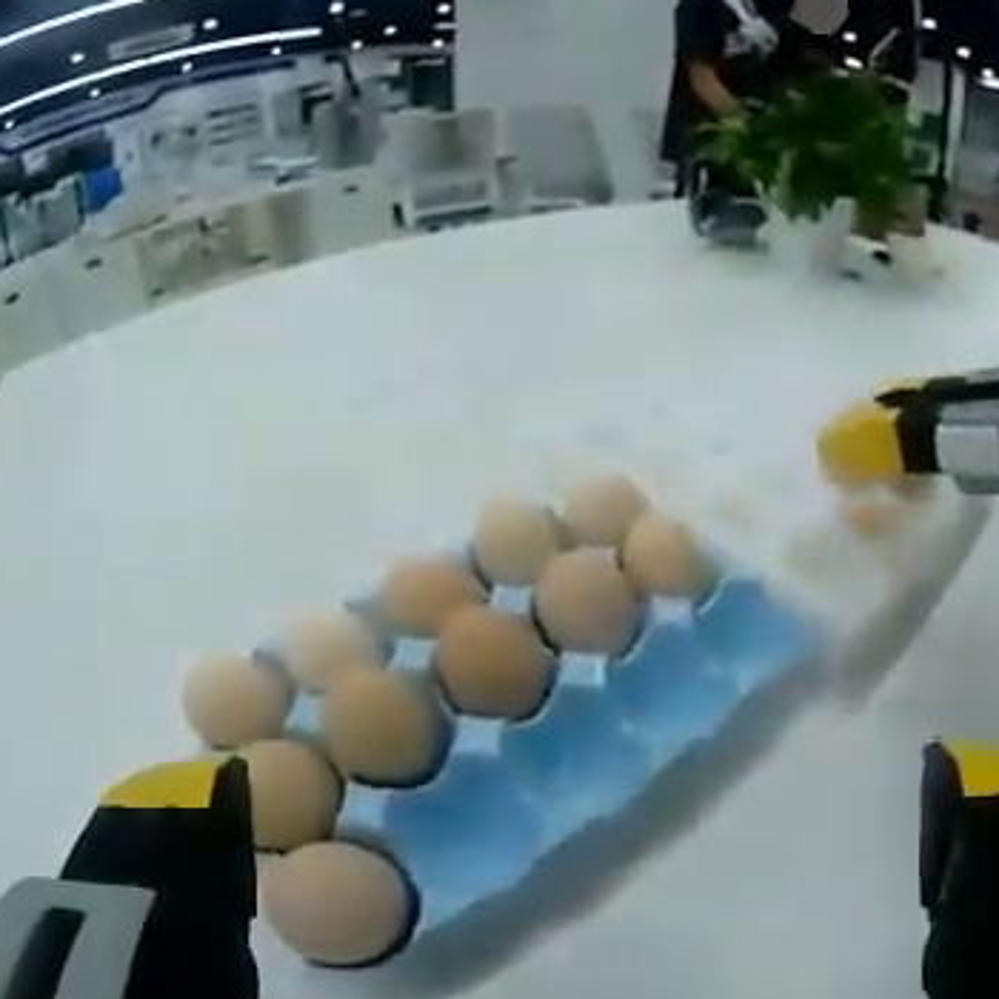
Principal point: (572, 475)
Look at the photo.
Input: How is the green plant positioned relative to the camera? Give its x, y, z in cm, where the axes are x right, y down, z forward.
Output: (35.3, -47.4, 72.1)
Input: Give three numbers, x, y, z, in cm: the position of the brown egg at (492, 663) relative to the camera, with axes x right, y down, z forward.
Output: (-3.0, 6.8, 21.3)
